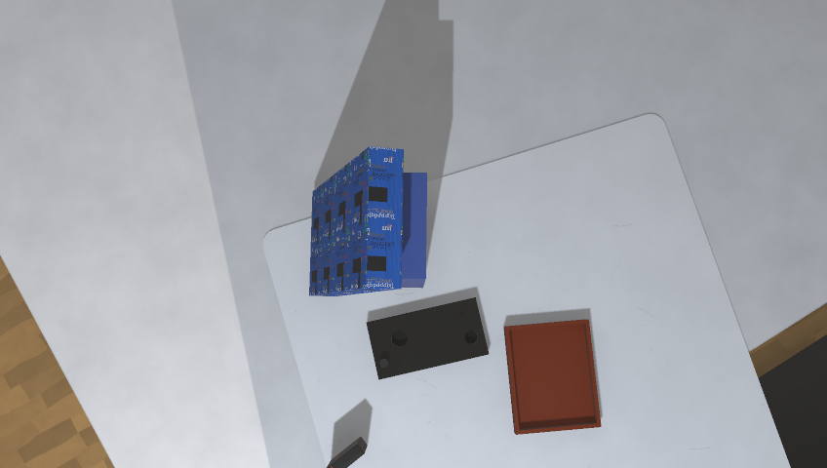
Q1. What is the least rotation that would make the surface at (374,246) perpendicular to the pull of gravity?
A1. 20 degrees

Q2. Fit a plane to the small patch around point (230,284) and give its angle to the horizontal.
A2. 0 degrees

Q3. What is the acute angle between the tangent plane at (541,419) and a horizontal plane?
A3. 0 degrees

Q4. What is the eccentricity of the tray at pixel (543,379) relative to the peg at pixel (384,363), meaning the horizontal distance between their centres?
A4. 7 inches

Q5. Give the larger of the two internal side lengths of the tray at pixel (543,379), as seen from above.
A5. 4 inches

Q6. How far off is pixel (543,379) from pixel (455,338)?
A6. 4 inches

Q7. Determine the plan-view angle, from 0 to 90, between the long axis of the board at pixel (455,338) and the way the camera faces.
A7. 77 degrees

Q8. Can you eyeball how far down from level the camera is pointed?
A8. 83 degrees

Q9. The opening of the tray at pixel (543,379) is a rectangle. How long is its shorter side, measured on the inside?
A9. 3 inches

